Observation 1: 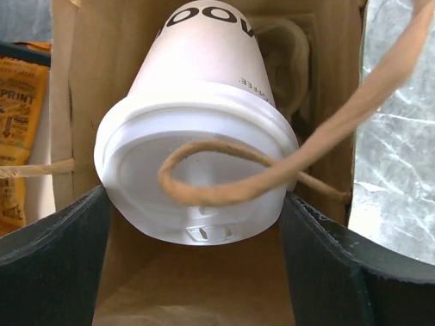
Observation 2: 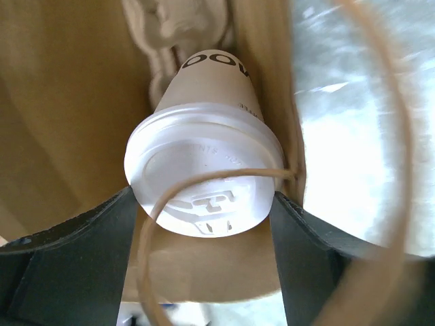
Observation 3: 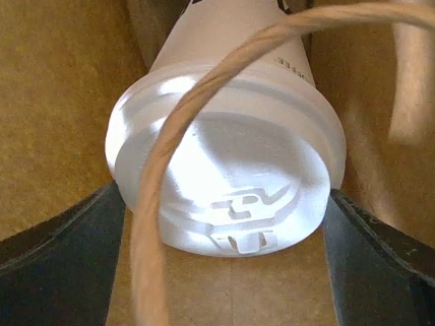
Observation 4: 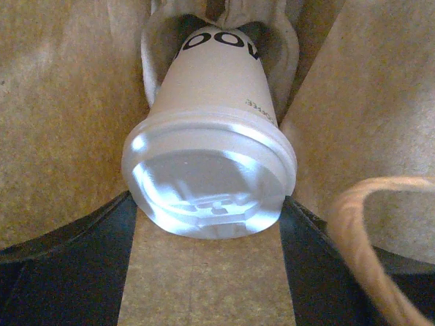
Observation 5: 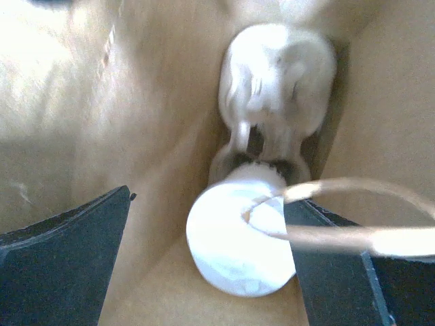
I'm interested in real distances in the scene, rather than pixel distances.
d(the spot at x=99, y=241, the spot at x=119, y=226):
25 mm
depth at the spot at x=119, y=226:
137 mm
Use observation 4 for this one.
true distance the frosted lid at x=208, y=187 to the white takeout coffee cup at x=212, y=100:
37 mm
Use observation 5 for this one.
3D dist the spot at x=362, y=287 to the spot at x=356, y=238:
17 mm
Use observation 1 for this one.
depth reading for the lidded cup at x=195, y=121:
118 mm
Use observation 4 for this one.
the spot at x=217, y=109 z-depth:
111 mm
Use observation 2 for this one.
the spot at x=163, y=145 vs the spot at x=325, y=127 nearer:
the spot at x=163, y=145
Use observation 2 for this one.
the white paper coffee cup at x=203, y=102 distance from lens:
127 mm
